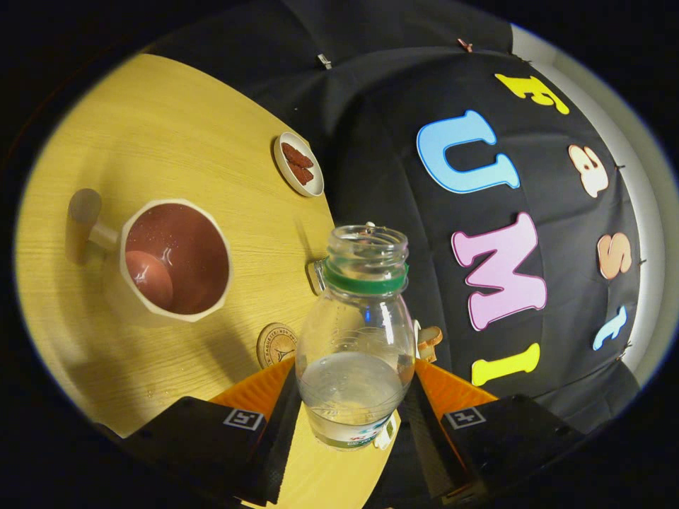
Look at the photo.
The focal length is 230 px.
What's the distance from my viewpoint to the uncapped bottle @ 355,339? Report lengths in mm. Number only.
Answer: 91
What's the camera's distance to point 237,112? Report lengths in mm. Number only.
Answer: 432
Measured from the camera, is point 278,392 farther than point 191,365? Yes or no?
Answer: No
depth of point 228,182
Report lengths in mm. Number only.
Answer: 343
What is the distance between the camera and point 165,348? Report lengths in mm. Number only.
Answer: 157
Please tell me the depth of point 351,115 as seen from the camera. Report lengths in mm. Number only.
Answer: 695
What distance is point 353,150 from the camera at? Report lengths in mm. Number only.
Answer: 693
